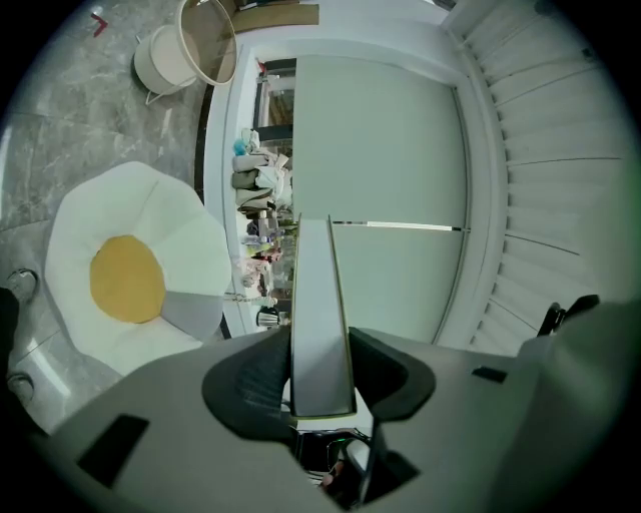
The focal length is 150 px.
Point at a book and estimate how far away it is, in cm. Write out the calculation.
Location: (321, 321)
Edge pixels: (291, 317), (344, 312)
Apparent size = sqrt((344 - 291)**2 + (317 - 312)**2) = 53 px
Real size ~ 3.6 cm
Depth = focal length * real size / apparent size = 150 * 3.6 / 53 = 10.2 cm
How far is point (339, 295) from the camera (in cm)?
10.7
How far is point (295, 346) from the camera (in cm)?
8.4
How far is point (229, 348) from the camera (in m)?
0.061
